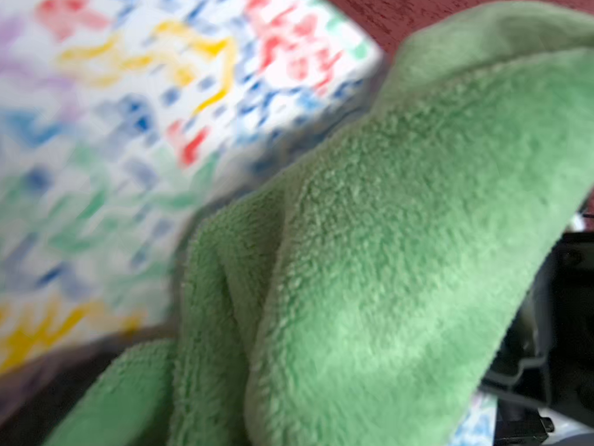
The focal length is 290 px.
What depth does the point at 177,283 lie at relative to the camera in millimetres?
94

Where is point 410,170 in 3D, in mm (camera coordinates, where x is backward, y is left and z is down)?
(-59, -23, -10)

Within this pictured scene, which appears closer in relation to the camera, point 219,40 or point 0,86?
point 0,86

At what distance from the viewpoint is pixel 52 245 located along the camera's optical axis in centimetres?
8.2

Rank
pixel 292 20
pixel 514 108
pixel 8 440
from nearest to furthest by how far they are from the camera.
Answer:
pixel 514 108 → pixel 8 440 → pixel 292 20

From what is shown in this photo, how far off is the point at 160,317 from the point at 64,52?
0.242 ft

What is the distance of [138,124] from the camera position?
0.091 meters

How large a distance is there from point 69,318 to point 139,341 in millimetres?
19

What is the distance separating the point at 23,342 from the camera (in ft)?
0.264

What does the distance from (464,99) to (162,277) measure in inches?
3.63

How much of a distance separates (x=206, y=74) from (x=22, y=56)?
4.5 cm

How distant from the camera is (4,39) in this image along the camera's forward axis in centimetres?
7.8

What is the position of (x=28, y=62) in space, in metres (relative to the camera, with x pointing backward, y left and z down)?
(-0.080, 0.069, -0.039)

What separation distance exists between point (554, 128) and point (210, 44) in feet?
0.320

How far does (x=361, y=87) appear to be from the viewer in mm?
118

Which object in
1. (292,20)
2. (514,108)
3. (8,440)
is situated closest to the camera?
(514,108)

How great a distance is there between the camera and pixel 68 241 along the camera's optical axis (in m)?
0.084

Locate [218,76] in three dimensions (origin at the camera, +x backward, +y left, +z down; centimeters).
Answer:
(-10.0, 2.6, -4.5)

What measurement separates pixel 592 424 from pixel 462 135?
0.128 meters

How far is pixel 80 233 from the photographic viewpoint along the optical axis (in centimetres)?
8.5

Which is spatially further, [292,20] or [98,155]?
[292,20]

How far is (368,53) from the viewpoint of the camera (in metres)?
0.118

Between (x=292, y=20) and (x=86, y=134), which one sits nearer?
(x=86, y=134)
